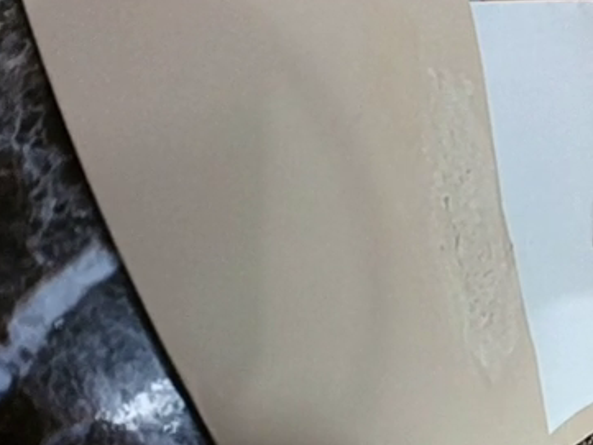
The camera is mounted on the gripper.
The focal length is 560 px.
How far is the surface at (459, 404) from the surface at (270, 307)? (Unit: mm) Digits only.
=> 60
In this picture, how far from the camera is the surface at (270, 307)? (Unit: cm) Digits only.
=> 8.6
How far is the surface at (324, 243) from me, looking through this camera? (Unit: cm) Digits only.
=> 9.2
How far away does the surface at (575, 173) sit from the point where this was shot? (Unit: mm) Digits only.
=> 134
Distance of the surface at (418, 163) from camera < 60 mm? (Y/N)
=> N
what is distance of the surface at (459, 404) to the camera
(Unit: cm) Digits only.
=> 12.0
